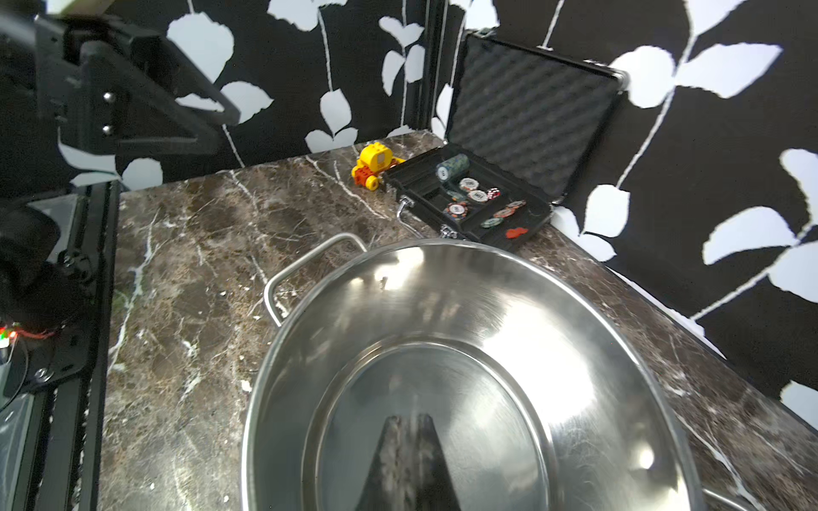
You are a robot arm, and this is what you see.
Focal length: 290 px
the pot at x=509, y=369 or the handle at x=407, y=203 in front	pot
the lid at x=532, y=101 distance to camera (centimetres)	51.4
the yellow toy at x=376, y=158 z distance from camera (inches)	22.8
